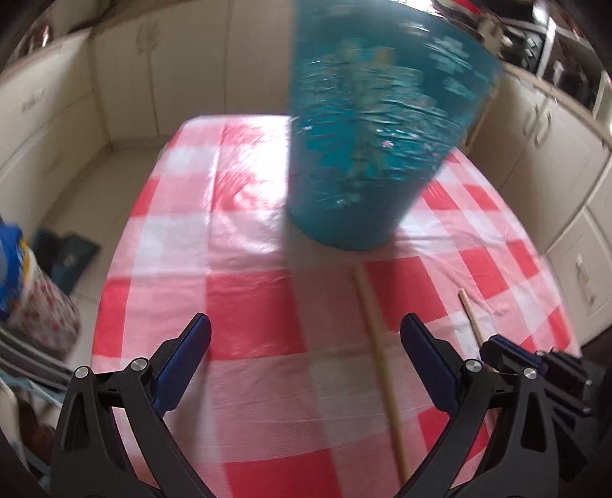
Query: Can you tell if the spot @ [375, 126] is more than 4 cm away from the camera?
Result: Yes
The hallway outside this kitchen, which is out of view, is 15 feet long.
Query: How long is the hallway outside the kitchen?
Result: The hallway is 15 feet long.
Query: Would you say pixel [222, 98] sits under 50 cm away from the camera?
Result: No
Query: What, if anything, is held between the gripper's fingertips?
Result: Nothing
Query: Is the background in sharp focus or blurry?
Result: Somewhat blurry
Query: What depth would a depth sensor at the camera report for the thin stick @ [378, 356]? In centimeters, please.
Result: Around 12.7 cm
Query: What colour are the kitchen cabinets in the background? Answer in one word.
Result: White
